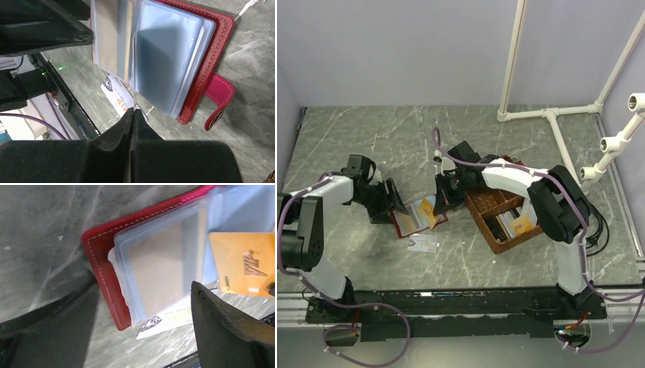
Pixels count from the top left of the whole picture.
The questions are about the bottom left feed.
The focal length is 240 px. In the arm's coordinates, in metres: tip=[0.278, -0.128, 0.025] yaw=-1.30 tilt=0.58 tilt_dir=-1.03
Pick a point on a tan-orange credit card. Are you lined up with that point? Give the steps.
Tan-orange credit card: at (251, 261)
Spot straight below the gripper: (136, 277)
Error right in the image: about 0.084 m
Error up in the image: about -0.010 m, after correcting for the viewing angle (in raw pixels, the point is above the landing spot)
Image right, in the arm's axes = (cos(yaw), sin(yaw)) = (cos(-1.30), sin(-1.30)) = (0.267, -0.964)
Image up, in the arm's axes = (-sin(yaw), cos(yaw)) = (0.964, 0.267)
Move = error right * image right + error up * image up = 0.084 * (0.267, -0.964) + (-0.010) * (0.964, 0.267) = (0.013, -0.084) m
Target = tip + move = (0.278, -0.128) + (0.013, -0.084) = (0.291, -0.212) m
Length of the move = sqrt(0.013^2 + (-0.084)^2) = 0.085 m
Lined up (within 0.02 m)? 0.085 >= 0.02, so no
